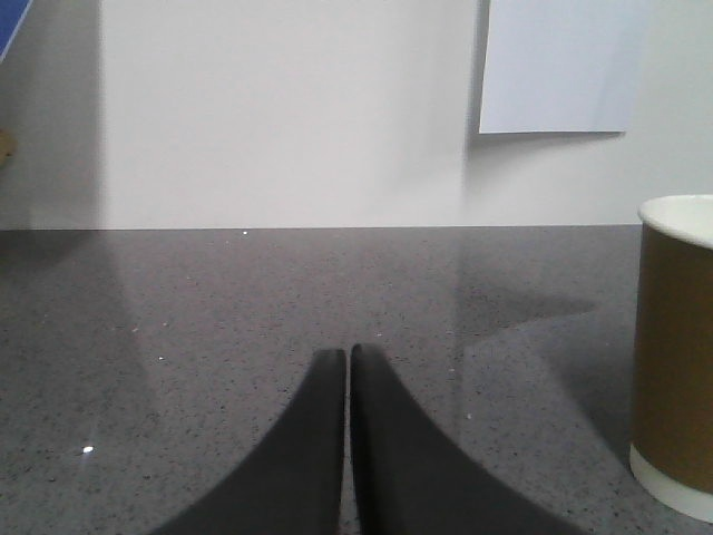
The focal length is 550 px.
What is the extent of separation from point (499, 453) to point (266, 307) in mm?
229

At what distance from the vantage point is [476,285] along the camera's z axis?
49.5 cm

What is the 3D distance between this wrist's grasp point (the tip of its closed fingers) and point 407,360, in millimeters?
259

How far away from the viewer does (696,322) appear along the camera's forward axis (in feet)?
0.73

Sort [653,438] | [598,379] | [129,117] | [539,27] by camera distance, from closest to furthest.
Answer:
[653,438]
[598,379]
[539,27]
[129,117]

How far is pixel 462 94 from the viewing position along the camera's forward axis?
62.1 centimetres

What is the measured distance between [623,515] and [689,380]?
6.7 cm

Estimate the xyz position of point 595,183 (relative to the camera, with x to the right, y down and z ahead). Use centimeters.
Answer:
(29.7, -7.2, 65.8)

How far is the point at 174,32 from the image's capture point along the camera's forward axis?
0.59 m

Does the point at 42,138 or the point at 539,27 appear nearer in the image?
the point at 539,27

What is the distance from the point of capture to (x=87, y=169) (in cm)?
64.6

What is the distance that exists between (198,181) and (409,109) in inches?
10.25

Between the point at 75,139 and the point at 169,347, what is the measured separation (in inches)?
14.30

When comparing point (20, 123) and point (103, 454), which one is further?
point (20, 123)

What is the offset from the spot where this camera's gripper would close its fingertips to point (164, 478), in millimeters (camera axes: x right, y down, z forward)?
(-88, 84, 147)

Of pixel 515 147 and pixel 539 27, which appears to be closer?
pixel 539 27

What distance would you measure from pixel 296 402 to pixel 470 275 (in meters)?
0.45

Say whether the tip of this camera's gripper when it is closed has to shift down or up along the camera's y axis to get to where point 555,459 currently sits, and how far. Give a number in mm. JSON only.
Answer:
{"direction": "down", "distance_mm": 79}

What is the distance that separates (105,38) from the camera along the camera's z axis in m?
0.59

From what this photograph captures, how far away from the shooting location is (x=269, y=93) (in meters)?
0.62

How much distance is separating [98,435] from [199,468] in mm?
67

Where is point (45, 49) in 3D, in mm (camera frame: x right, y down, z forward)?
(-325, -210, 597)

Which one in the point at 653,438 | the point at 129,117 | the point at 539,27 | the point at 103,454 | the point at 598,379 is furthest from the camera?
the point at 129,117

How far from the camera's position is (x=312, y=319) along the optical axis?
430 mm

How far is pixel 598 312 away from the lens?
17.40 inches

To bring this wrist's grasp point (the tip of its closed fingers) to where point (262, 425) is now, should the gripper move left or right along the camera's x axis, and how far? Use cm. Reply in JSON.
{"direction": "left", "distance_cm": 4.7}

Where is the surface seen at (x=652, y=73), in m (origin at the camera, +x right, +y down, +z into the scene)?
(0.342, -0.191, 0.618)
